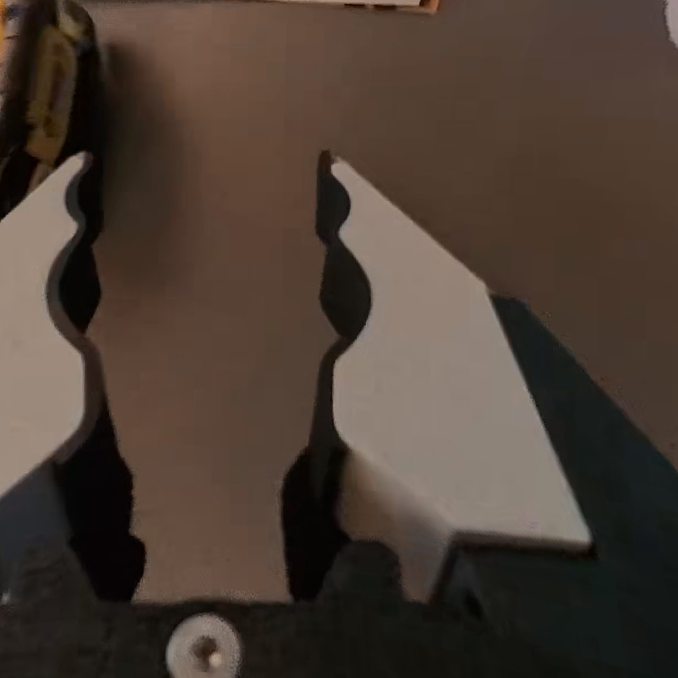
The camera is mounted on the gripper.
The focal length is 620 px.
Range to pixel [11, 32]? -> 20.1cm
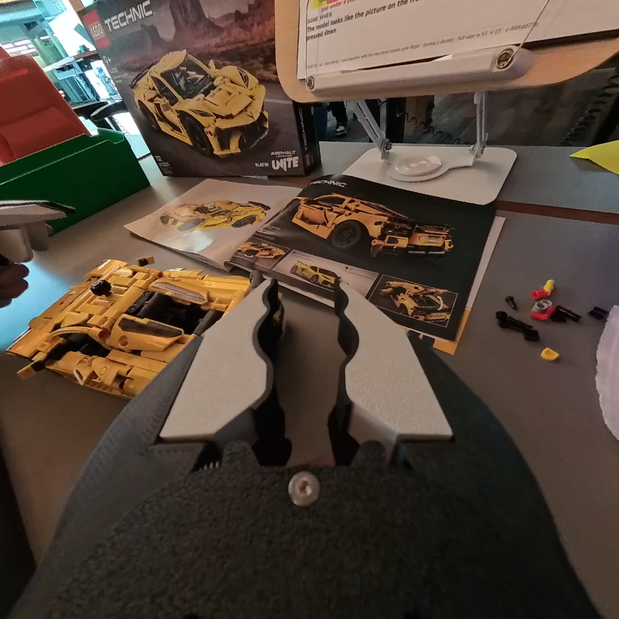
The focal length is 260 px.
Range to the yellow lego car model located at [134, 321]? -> 19.1cm
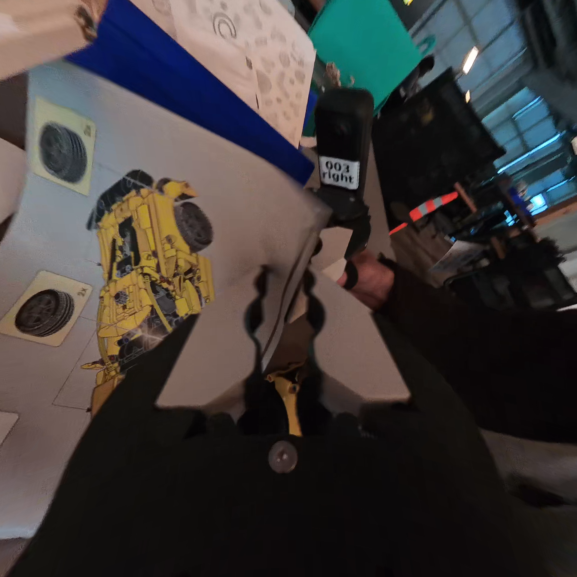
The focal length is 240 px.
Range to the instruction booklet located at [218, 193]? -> 14.5cm
